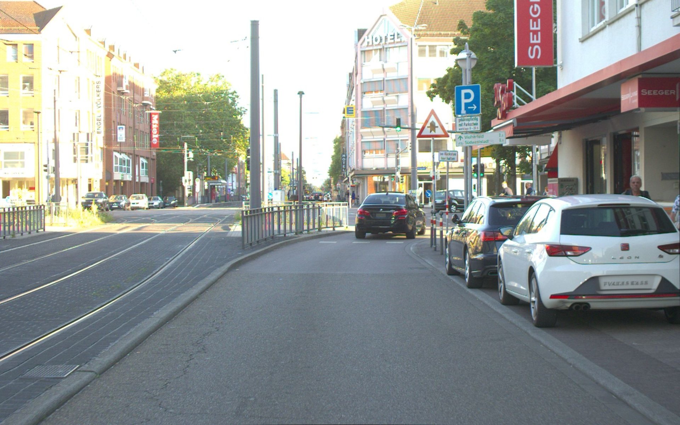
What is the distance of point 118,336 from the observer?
12.2 metres

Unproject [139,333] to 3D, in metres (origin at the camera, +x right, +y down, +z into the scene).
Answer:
(-2.02, 1.26, 12.35)

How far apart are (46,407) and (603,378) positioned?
4.49 m

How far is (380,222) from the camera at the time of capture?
3735 cm

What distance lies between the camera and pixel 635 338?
1241 centimetres

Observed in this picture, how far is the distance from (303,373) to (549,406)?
2298 millimetres

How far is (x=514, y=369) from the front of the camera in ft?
34.5

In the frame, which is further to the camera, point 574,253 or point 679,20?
point 679,20

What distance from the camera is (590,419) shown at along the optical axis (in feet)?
27.2

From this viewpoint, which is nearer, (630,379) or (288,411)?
(288,411)

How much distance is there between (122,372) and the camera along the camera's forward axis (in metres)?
10.2

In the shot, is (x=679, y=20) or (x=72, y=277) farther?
(x=679, y=20)

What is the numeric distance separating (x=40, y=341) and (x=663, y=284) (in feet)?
20.8

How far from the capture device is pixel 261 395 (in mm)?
9085

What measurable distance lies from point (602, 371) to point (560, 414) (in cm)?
187

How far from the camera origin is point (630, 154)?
27730mm

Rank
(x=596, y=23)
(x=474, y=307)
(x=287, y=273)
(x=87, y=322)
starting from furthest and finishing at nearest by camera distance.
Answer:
1. (x=596, y=23)
2. (x=287, y=273)
3. (x=474, y=307)
4. (x=87, y=322)

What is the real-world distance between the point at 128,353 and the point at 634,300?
207 inches

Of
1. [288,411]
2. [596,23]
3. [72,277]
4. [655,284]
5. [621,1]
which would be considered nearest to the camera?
[288,411]

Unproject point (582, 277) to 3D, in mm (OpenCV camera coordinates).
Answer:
(2565, 721, 12742)

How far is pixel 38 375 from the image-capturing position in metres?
9.65

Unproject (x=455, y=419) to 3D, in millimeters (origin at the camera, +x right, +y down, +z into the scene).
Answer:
(802, 1426, 8264)

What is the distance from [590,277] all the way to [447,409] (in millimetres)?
4556
